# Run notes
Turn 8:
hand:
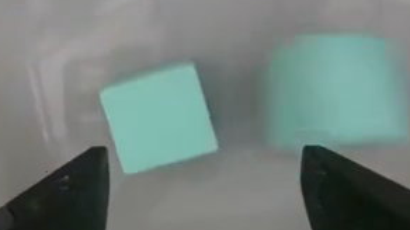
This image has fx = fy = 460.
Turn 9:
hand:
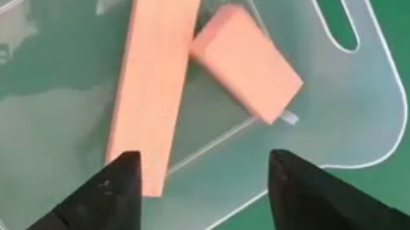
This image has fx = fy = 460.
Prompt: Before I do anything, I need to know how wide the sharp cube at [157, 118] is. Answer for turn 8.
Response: 3.2 centimeters

